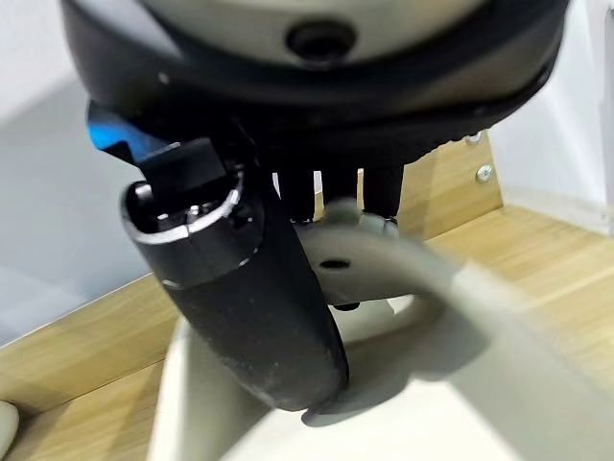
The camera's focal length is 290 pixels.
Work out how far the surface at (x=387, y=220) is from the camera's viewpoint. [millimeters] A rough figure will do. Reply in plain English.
The surface at (x=387, y=220) appears at a camera distance of 96mm.
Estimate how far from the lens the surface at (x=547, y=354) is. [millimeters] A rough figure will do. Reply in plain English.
Seen from the camera, the surface at (x=547, y=354) lies at a depth of 109mm.
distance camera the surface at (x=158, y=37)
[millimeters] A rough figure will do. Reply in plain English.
The scene depth at the surface at (x=158, y=37) is 44mm.
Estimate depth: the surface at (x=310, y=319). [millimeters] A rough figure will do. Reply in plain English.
The z-distance from the camera to the surface at (x=310, y=319) is 76mm.
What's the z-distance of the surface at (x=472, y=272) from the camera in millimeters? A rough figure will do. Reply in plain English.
From where the picture was taken, the surface at (x=472, y=272) is about 136mm away.
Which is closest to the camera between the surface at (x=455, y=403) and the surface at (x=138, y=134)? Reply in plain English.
Measured from the camera, the closer of the surface at (x=455, y=403) and the surface at (x=138, y=134) is the surface at (x=138, y=134).
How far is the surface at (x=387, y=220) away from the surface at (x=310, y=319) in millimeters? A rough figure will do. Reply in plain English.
Going straight from the surface at (x=387, y=220) to the surface at (x=310, y=319) covers 43mm.
